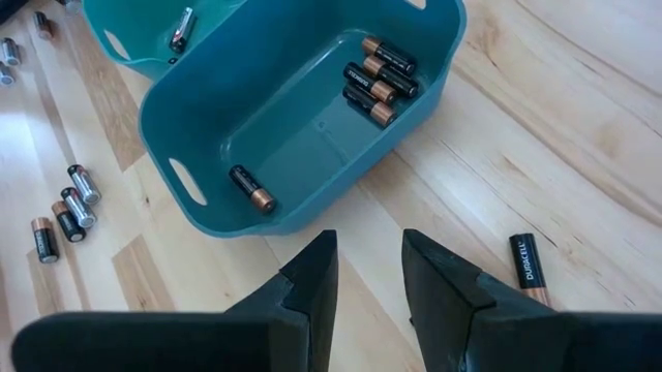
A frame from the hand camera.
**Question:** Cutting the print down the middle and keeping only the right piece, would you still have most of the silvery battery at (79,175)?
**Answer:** No.

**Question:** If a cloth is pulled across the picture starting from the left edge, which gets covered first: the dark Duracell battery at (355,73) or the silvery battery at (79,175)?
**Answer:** The silvery battery.

